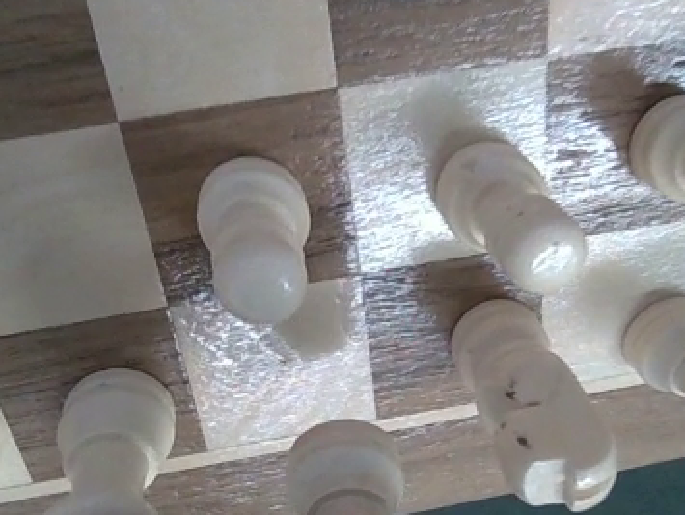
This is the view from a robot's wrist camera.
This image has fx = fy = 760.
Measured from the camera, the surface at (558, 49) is 11.0 centimeters away.
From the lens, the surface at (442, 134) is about 11.3 centimeters away.
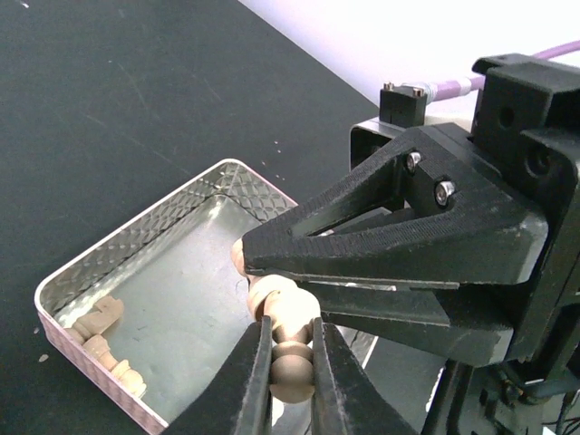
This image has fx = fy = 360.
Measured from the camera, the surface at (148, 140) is 32.8 centimeters away.
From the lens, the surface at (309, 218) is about 11.8 centimeters away.
